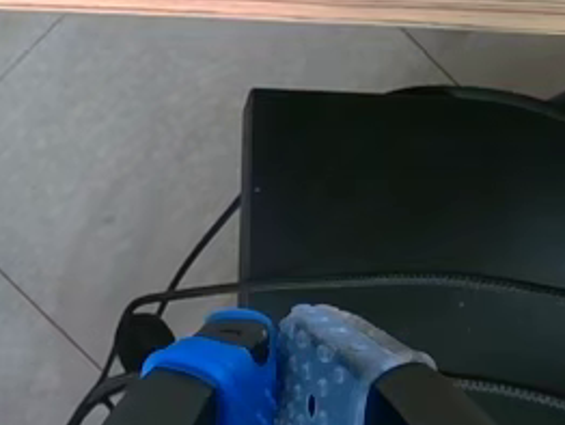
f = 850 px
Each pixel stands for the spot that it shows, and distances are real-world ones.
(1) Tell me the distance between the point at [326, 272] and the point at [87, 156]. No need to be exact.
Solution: 21 inches
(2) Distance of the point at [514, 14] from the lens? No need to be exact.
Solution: 5 inches
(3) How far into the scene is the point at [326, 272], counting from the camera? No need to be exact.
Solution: 14 inches
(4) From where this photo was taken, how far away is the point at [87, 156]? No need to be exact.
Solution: 32 inches
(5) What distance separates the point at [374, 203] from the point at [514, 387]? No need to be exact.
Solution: 4 inches
